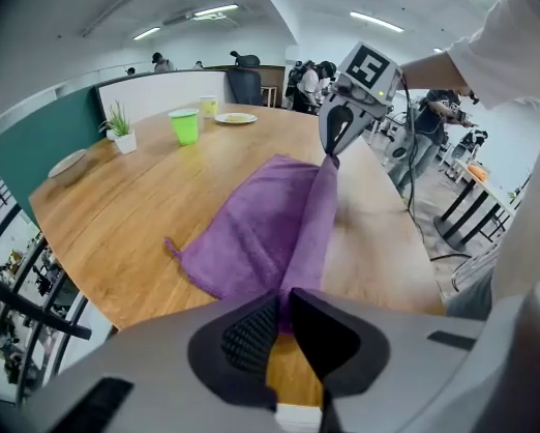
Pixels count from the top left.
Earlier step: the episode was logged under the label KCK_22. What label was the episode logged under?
KCK_22
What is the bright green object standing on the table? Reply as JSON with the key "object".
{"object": "cup"}
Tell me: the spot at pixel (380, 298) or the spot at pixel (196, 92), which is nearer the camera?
the spot at pixel (380, 298)
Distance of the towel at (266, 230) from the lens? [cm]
roughly 18.5 centimetres
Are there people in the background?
Yes, several people
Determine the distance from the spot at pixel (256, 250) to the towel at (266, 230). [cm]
roughly 3.0 centimetres
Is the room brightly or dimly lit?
Brightly lit
